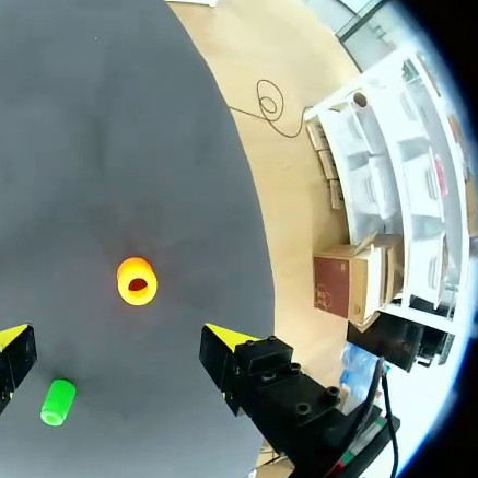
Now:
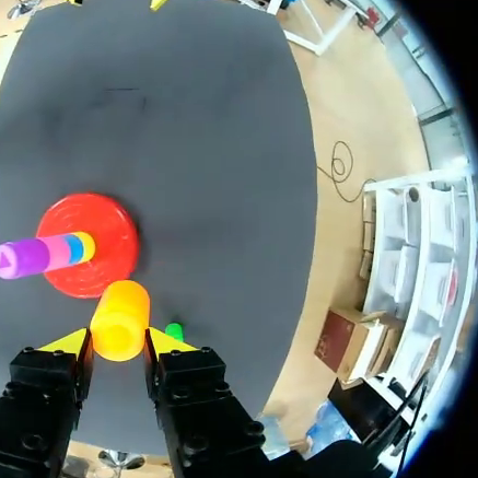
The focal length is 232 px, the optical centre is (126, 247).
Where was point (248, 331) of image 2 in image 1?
[182, 364]
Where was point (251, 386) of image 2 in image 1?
[225, 422]
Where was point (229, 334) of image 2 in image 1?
[149, 376]
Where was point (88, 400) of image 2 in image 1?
[32, 469]
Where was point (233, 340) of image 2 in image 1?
[162, 382]
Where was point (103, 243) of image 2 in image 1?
out of view
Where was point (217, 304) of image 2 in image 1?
[106, 341]
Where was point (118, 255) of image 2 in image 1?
out of view
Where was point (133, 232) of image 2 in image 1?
out of view
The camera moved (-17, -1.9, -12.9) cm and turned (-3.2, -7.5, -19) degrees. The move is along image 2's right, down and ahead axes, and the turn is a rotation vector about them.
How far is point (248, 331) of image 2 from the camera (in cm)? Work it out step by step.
In image 1: (182, 364)
Lens distortion: too large to triangulate
Depth by eye ≈ 34.9 cm
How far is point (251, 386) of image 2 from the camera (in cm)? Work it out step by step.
In image 1: (225, 422)
Lens distortion: too large to triangulate
Depth by eye ≈ 35.4 cm
